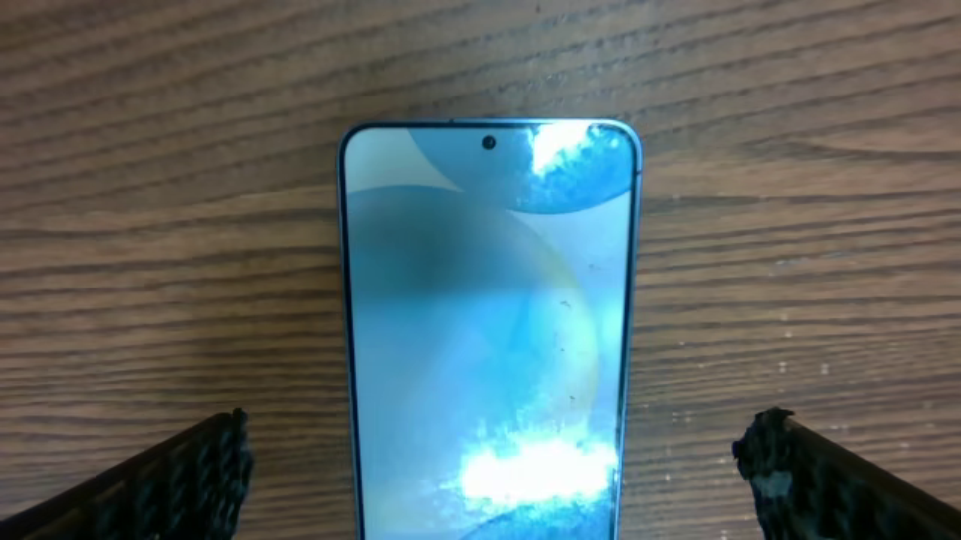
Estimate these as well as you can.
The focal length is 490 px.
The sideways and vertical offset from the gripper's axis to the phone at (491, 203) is 0.3cm right and 3.4cm up.
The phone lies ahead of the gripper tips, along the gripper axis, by 4.7cm.
